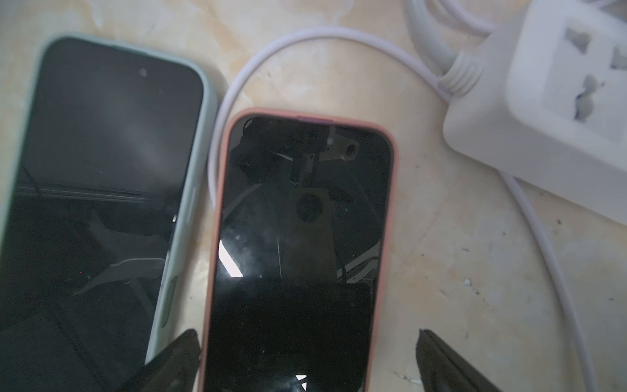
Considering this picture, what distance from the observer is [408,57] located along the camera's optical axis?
111 millimetres

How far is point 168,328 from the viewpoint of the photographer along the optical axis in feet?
0.344

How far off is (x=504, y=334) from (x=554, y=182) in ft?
0.245

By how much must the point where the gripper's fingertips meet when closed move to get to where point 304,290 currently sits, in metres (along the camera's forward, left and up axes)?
(0.008, 0.003, 0.012)

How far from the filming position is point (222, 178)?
0.102m

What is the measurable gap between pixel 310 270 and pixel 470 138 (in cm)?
9.2

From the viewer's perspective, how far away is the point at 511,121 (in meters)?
0.082

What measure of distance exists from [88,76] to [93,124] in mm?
21

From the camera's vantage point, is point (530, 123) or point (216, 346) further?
point (216, 346)

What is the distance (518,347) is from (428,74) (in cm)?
14.0

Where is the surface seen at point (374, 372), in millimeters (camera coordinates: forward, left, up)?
(111, -32, -79)

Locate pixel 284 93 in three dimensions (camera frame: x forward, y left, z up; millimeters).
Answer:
(110, 13, 51)

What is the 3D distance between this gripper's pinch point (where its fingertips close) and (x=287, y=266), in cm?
2.7

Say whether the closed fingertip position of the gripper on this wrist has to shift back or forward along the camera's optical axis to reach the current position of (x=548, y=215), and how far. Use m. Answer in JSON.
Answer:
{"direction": "forward", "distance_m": 0.020}

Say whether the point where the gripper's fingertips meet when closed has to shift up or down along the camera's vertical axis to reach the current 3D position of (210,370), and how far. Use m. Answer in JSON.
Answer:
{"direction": "down", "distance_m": 0.022}

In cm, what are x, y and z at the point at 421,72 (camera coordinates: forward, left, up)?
(11.2, -5.7, 6.2)

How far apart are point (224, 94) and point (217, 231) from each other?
0.207 ft

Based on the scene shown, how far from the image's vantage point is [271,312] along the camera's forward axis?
0.337 ft

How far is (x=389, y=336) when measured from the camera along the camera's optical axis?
111 millimetres

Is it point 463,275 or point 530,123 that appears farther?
point 463,275

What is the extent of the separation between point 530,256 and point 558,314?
0.033m

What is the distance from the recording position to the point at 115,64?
0.330ft

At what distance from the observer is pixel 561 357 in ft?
0.378

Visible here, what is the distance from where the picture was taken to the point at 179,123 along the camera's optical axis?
10.1cm
